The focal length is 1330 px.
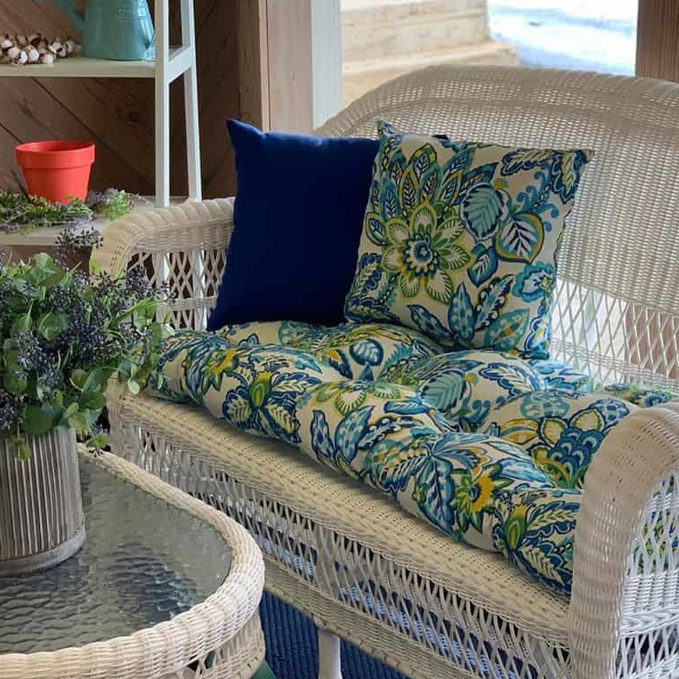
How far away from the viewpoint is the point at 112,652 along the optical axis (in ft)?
4.46

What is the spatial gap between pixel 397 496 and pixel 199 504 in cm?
26

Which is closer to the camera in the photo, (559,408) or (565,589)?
(565,589)

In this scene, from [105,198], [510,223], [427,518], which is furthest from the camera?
[105,198]

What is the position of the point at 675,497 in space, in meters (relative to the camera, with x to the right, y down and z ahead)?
(0.38, 0.18, 1.51)

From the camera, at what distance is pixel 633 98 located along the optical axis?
216cm

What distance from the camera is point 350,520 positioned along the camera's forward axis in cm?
178

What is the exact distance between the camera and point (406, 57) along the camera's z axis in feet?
11.0

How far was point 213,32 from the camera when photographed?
3564mm

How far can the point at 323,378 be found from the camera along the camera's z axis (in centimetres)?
204

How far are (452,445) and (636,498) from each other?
367 mm

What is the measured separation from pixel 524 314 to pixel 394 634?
0.58 m

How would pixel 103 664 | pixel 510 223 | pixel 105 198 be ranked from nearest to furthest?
pixel 103 664 → pixel 510 223 → pixel 105 198

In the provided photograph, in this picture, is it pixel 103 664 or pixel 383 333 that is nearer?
pixel 103 664

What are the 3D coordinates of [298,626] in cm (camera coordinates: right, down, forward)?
(-7, 53, 243)

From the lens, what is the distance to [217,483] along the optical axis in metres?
2.05

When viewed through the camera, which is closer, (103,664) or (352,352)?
(103,664)

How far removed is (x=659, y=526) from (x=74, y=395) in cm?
69

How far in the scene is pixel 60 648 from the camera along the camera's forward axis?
140cm

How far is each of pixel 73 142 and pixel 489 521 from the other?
1.94 m

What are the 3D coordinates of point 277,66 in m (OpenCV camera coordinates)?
(-0.16, -0.69, 3.39)

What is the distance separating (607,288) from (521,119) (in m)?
0.36

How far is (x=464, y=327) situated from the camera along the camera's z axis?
6.98 feet
